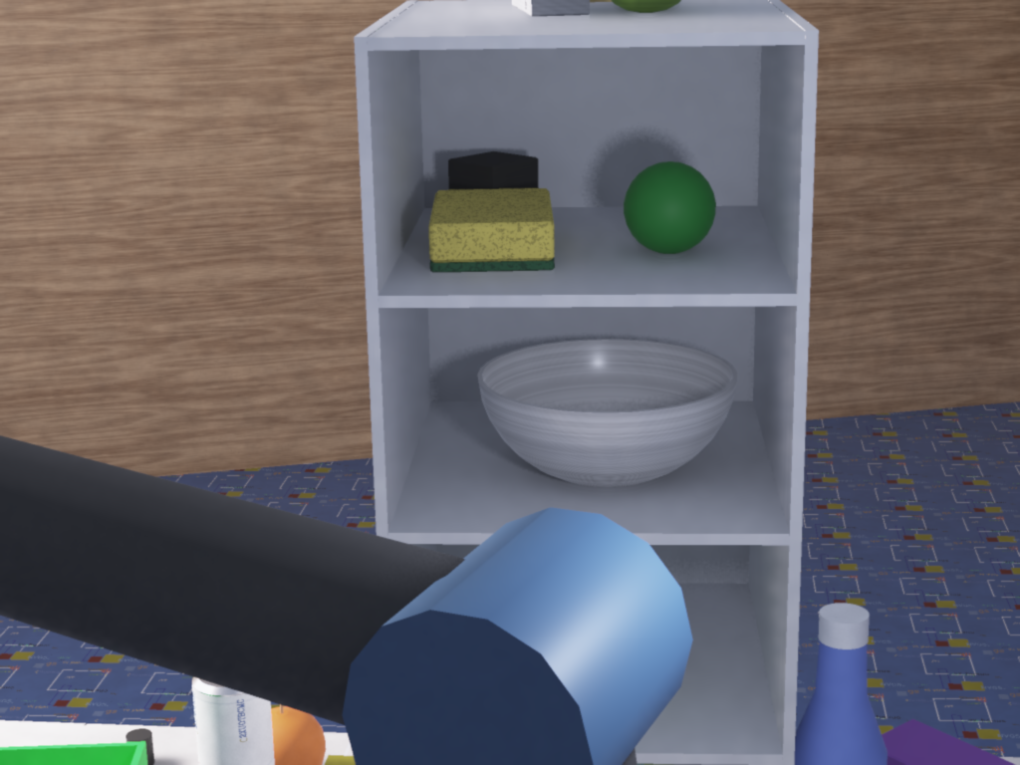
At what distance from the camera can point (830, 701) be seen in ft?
3.407

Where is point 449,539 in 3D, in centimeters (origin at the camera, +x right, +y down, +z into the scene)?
(-3.6, 9.3, 100.2)

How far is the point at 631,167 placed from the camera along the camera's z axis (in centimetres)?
119.1

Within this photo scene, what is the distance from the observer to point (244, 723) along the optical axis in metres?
1.175

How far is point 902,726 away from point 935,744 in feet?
0.103

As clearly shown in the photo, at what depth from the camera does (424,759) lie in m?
0.491

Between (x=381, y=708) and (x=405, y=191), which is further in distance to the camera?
(x=405, y=191)

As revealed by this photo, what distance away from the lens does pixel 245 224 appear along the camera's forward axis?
165.19 inches

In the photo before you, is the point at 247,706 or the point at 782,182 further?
the point at 247,706

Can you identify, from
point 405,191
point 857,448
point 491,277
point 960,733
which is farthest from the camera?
point 857,448

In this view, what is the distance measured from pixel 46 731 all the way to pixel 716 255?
71.4cm

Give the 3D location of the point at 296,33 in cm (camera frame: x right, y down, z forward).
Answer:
(-51.5, -84.2, 409.2)

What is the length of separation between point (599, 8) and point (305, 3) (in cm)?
312.1

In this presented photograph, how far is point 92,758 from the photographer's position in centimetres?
120.3

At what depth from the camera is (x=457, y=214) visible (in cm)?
103.2

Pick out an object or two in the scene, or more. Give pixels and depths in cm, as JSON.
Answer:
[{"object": "ball", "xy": [669, 207], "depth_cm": 101.7}, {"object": "bowl", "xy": [608, 387], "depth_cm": 116.2}]

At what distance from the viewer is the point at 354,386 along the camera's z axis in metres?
4.372

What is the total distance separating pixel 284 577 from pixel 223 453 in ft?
12.741
